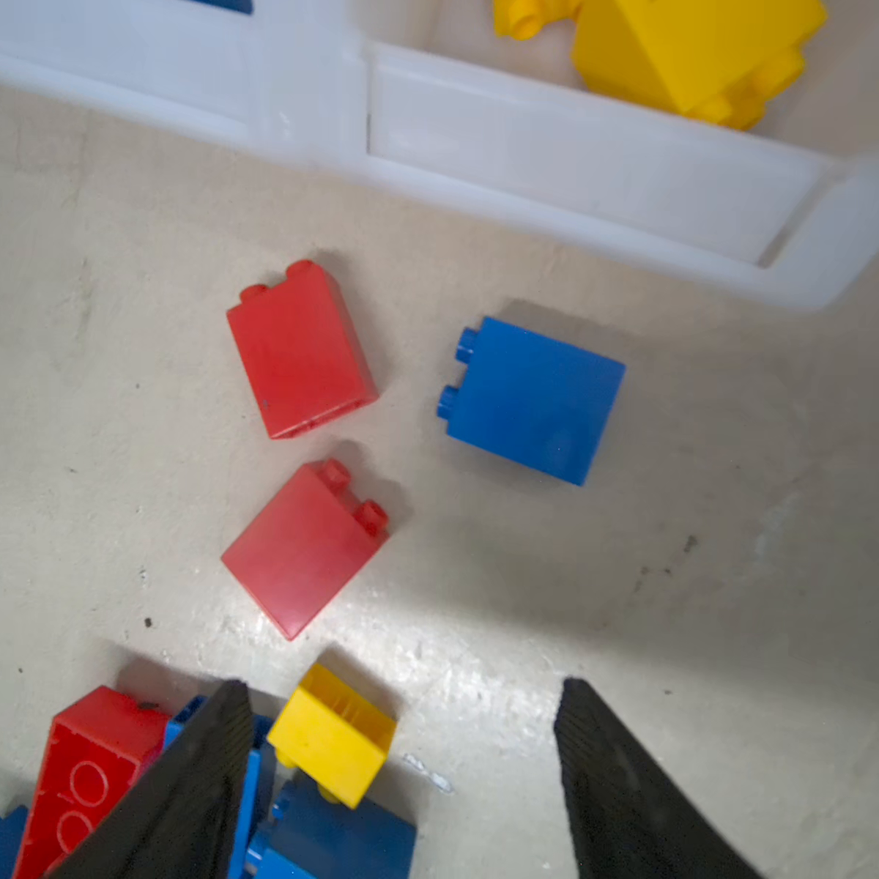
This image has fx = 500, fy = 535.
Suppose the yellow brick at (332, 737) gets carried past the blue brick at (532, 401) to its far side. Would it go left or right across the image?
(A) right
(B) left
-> (A) right
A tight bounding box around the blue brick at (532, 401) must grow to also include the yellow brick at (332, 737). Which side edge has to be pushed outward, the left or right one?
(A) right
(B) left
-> (B) left
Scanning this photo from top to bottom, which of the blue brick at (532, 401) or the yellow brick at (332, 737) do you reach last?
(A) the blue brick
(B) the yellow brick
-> (B) the yellow brick
